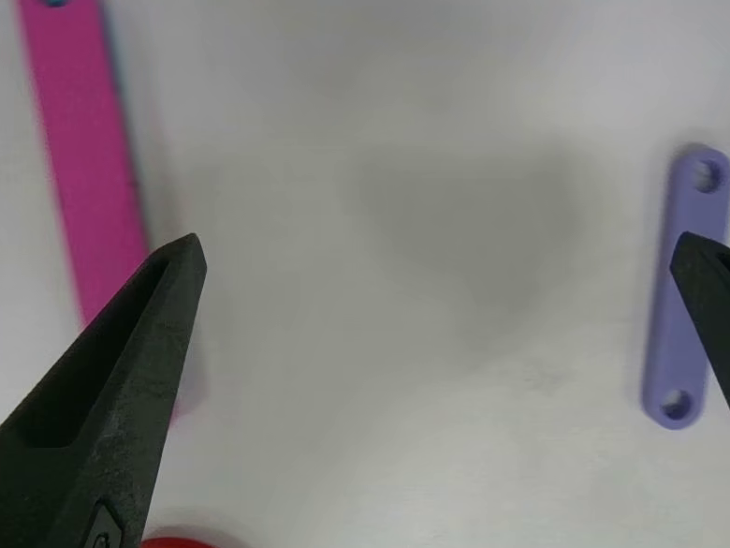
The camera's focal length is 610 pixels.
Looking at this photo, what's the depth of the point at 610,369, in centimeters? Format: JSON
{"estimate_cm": 18.9}
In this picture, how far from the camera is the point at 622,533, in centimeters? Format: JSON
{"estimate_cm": 19.5}
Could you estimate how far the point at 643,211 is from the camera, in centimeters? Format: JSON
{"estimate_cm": 18.6}
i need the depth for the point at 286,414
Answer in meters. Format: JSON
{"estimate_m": 0.185}
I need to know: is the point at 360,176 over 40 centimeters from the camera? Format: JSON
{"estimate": false}
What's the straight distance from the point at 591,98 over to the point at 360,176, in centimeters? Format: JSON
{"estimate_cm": 7.5}
